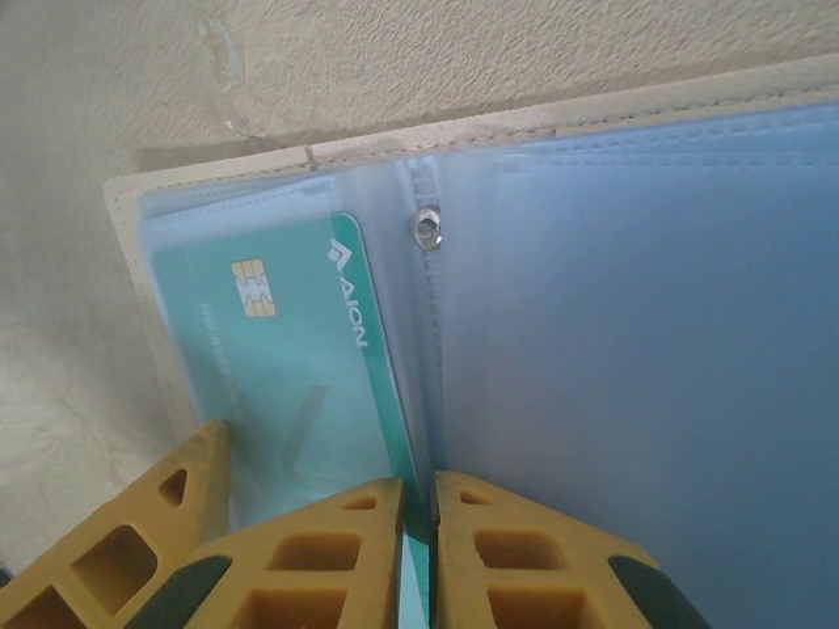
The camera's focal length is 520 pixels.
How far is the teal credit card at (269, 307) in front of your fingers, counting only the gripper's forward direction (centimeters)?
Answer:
1.9cm
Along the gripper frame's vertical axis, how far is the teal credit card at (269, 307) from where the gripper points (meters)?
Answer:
0.029m up
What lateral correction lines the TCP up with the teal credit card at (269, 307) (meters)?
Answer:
0.029m to the left
